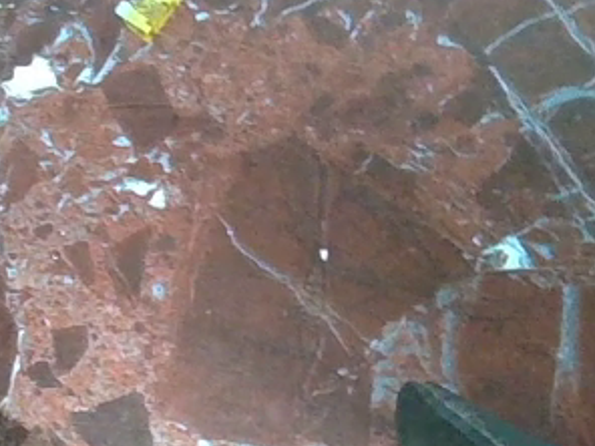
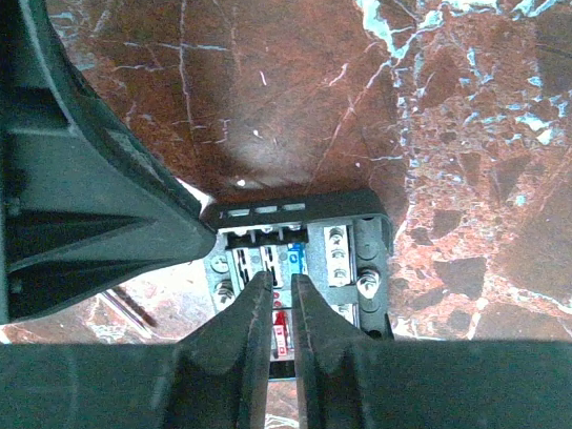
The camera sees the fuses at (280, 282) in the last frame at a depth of 187 mm.
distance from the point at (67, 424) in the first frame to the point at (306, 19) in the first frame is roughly 150 mm
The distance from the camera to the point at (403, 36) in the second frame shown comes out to 169 mm.
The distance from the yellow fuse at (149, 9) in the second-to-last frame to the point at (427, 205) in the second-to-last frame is 115 mm.
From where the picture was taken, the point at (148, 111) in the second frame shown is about 186 mm away.
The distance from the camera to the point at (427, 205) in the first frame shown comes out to 236 mm.
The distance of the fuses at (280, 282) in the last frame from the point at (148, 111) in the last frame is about 97 mm.
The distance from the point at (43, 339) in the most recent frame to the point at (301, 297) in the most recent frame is 204 mm.
